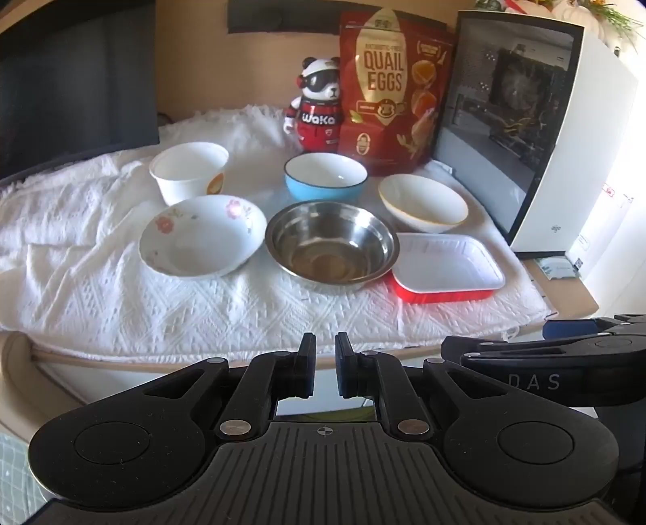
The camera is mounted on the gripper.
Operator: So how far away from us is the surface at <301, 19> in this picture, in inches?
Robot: 19.0 in
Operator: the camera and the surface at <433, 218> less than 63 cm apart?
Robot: Yes
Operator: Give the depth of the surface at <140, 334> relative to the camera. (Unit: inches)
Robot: 12.0 in
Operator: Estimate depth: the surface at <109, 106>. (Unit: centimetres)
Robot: 43.7 cm
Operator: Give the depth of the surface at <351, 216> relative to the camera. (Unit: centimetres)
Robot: 44.1 cm
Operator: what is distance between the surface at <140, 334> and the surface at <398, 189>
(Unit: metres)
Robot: 0.450 m
